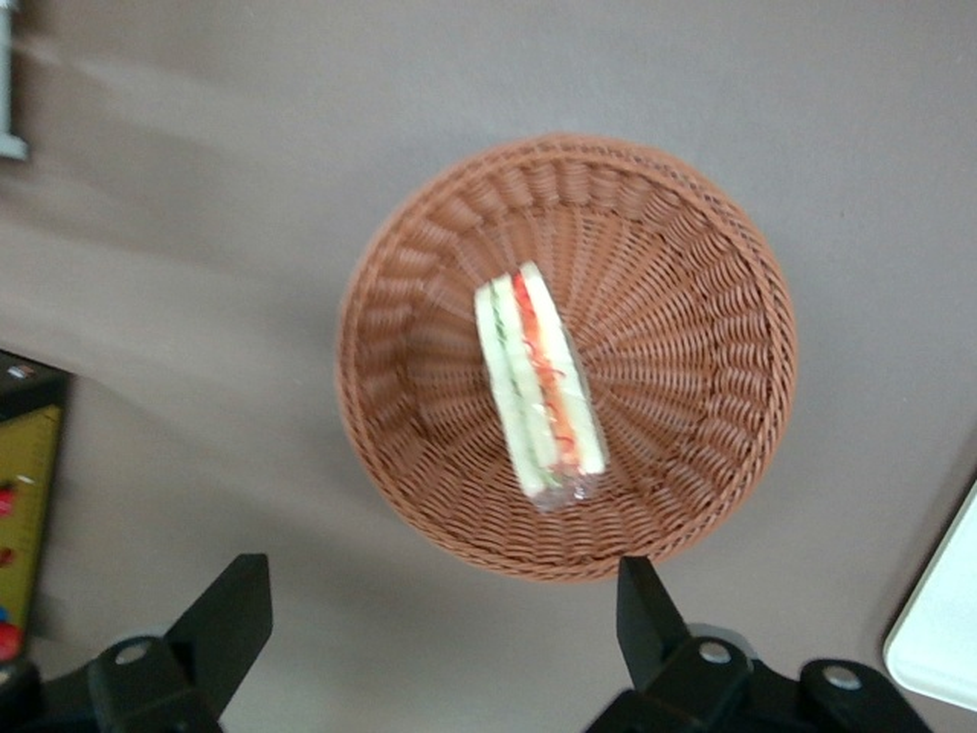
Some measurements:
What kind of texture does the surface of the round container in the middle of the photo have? It has a woven, wicker-like texture.
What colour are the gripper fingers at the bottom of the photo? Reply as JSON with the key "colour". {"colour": "black"}
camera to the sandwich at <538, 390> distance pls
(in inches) approx. 13.2 inches
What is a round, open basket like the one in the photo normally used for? It is normally used for holding or serving items such as bread, fruit or snacks.
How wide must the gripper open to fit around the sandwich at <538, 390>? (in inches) approx. 2.0 inches
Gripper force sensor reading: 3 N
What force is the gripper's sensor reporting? The gripper force sensor is reporting 3 N.
